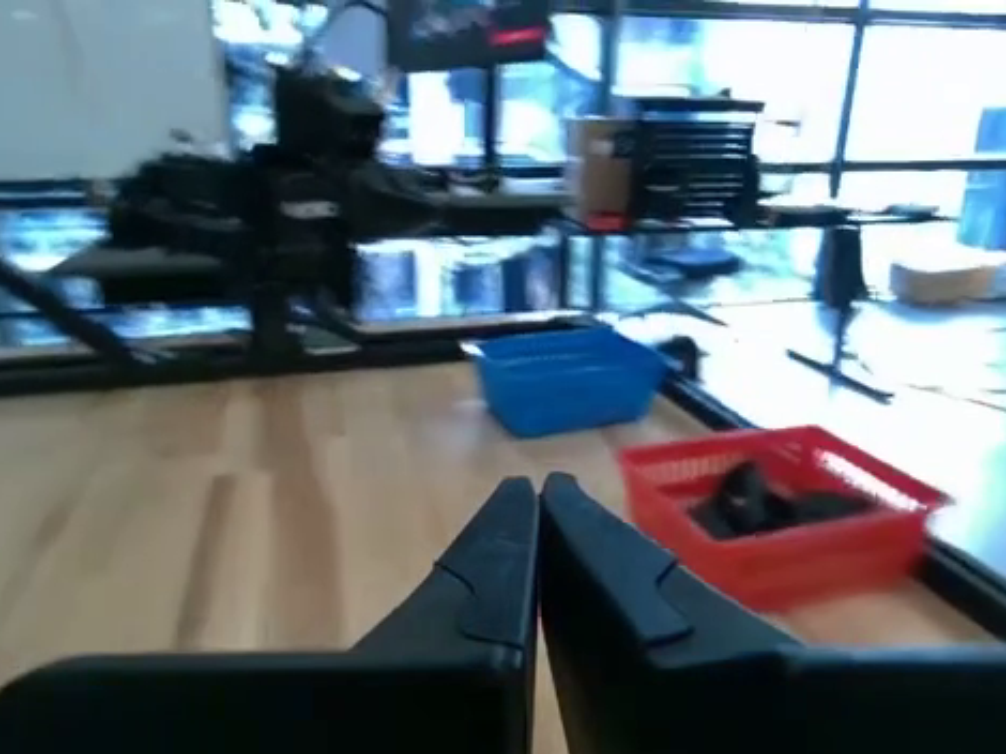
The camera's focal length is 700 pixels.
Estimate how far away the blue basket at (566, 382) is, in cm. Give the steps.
Actual size ≈ 15.3 cm
Edge pixels: (484, 392), (664, 366)
Size in pixels = √((664 − 484)² + (392 − 366)²) = 182 px
Distance = focal length × actual size ÷ size in pixels = 700 × 15.3 ÷ 182 = 58.8 cm
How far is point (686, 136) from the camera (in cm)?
230.9
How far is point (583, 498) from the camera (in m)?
0.093
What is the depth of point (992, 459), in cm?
242.7
